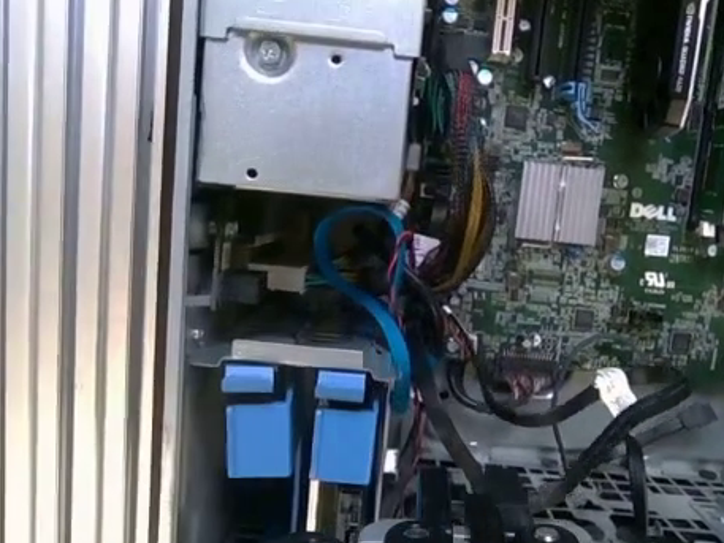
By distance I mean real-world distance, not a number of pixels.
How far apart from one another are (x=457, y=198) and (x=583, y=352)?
141 mm

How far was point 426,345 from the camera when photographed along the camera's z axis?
267 mm

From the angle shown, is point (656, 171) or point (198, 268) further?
point (656, 171)

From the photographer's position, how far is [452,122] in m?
0.264

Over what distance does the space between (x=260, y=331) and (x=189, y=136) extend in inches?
2.85

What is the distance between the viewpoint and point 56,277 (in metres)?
0.379

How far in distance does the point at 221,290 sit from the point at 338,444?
6.8 cm

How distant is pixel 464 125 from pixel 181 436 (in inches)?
6.37

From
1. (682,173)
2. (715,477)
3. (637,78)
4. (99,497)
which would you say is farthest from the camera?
(99,497)

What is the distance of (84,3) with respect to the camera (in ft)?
1.187

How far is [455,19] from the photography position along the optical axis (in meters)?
0.322

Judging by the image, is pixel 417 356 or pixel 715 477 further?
pixel 715 477

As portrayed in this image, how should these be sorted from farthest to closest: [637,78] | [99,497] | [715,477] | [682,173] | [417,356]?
[99,497]
[715,477]
[682,173]
[637,78]
[417,356]

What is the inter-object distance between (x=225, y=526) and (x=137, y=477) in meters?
0.118

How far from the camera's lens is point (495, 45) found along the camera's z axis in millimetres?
315

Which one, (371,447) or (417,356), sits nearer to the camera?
(371,447)

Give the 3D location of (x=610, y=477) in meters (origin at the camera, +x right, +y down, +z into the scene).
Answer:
(0.145, 0.121, 0.350)

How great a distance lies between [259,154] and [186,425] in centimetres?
9.5

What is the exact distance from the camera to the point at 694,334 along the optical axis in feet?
1.114

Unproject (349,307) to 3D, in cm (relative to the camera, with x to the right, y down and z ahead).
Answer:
(-0.5, 1.6, 27.9)

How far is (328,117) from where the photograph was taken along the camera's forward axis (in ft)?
0.637

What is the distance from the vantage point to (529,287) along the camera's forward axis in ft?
1.118

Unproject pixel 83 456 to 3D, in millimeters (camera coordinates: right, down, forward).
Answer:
(-170, 114, 391)
